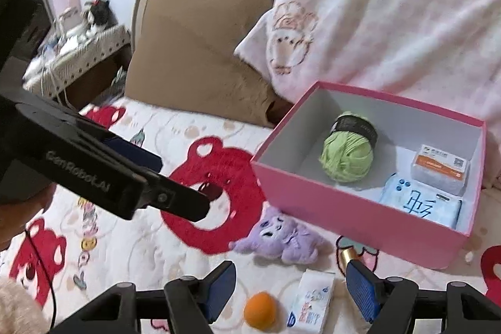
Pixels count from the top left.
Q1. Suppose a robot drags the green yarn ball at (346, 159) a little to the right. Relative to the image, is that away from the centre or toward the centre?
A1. away from the centre

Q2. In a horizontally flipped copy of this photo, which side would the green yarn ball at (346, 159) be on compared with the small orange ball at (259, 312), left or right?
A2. left

